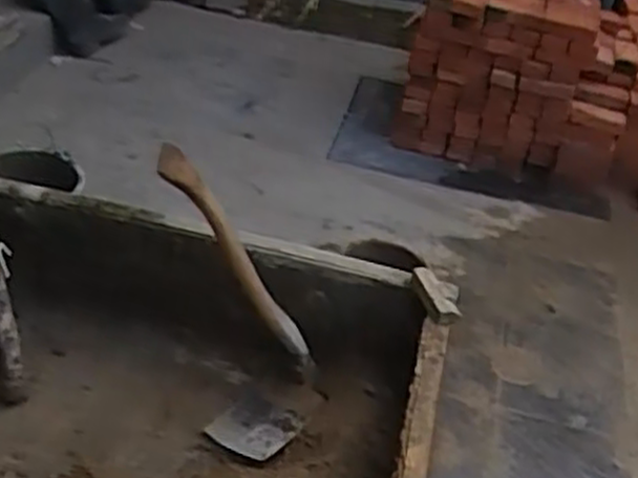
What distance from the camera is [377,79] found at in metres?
2.825

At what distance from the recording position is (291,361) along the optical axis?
1.732 meters

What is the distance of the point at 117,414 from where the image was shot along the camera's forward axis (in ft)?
5.781

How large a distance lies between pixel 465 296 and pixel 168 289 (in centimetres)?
78.5

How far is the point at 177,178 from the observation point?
50.52 inches

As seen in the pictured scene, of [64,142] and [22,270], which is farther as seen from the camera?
[64,142]

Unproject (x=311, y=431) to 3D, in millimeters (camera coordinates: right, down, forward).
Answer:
(-16, 387, 1653)

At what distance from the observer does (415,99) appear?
252.8 centimetres

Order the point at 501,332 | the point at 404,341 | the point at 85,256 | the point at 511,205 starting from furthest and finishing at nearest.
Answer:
the point at 511,205 > the point at 501,332 > the point at 85,256 > the point at 404,341

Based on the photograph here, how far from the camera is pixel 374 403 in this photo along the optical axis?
1.679 metres

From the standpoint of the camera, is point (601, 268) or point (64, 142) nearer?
point (601, 268)

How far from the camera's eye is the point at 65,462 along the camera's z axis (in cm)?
161.8

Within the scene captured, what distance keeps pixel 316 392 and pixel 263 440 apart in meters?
0.176

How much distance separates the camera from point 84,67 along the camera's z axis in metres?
2.722

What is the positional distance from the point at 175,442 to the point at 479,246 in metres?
1.030

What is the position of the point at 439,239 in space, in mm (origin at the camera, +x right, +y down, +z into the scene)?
(339, 1, 2309)

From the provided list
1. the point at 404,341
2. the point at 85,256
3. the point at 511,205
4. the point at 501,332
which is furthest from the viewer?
the point at 511,205

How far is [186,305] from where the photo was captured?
5.825ft

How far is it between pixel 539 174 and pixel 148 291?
4.473ft

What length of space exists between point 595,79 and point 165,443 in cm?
156.6

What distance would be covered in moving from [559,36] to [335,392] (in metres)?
1.264

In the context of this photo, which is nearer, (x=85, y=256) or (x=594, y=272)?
(x=85, y=256)

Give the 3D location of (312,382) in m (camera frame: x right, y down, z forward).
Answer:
(-0.015, 0.312, 1.788)
